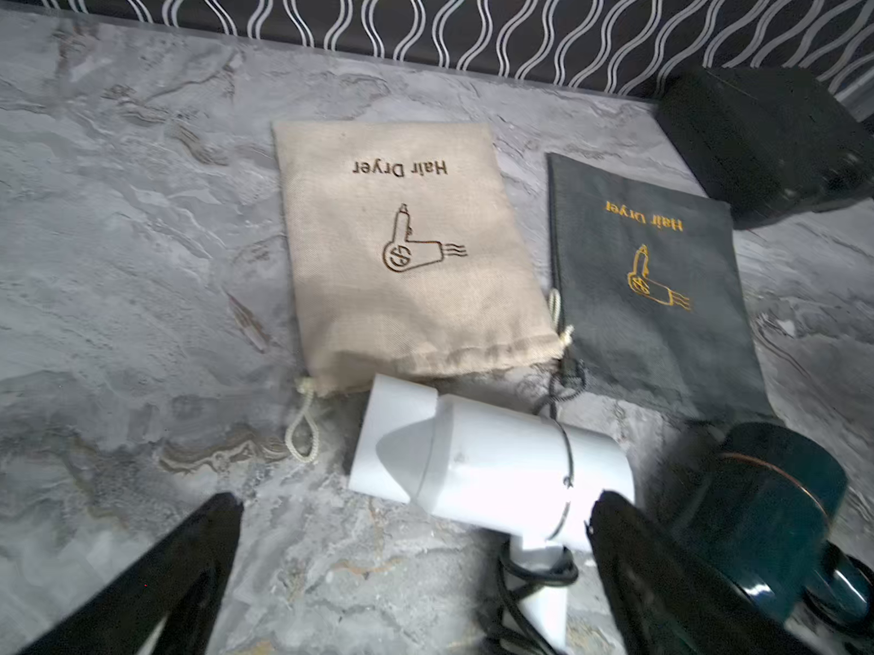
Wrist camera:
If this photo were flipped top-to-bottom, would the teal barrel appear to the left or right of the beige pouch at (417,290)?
Right

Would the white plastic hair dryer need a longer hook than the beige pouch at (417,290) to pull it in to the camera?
No

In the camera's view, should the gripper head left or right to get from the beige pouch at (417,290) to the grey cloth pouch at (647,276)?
Right

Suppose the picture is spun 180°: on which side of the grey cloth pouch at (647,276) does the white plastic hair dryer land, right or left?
Right

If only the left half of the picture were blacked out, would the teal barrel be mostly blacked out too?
No

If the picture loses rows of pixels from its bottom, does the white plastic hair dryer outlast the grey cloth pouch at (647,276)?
No

